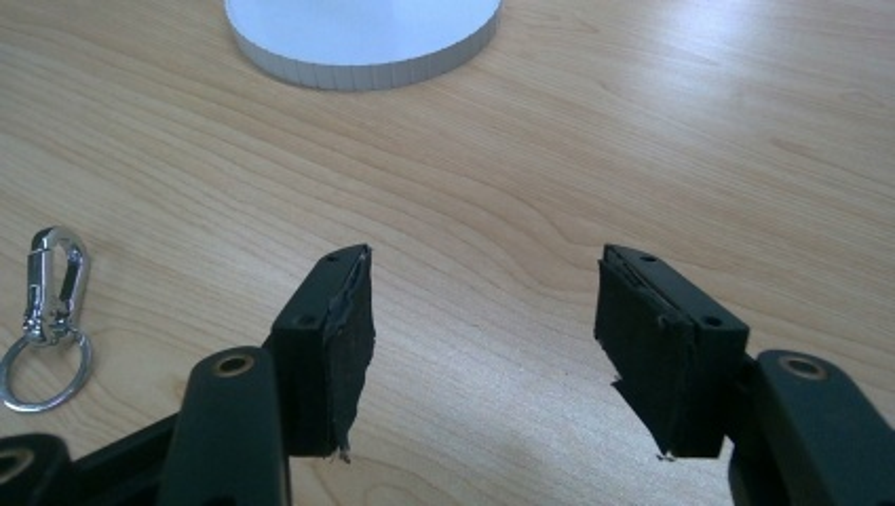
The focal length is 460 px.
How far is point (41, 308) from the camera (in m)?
0.158
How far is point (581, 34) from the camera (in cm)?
27.9
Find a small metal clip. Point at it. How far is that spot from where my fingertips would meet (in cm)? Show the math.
Where the fingertips would meet: at (483, 279), depth: about 11.2 cm
Small metal clip: at (51, 313), depth: about 16.2 cm
Ahead = object depth - fingertip depth = 16.2 - 11.2 = 5.0 cm
Right of the fingertips: about -14.9 cm
Down from the fingertips: about 1.5 cm
Distance = sqrt(ahead^2 + right^2 + down^2) = sqrt(5.0^2 + (-14.9)^2 + 1.5^2) = 15.8 cm
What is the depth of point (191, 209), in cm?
20.2
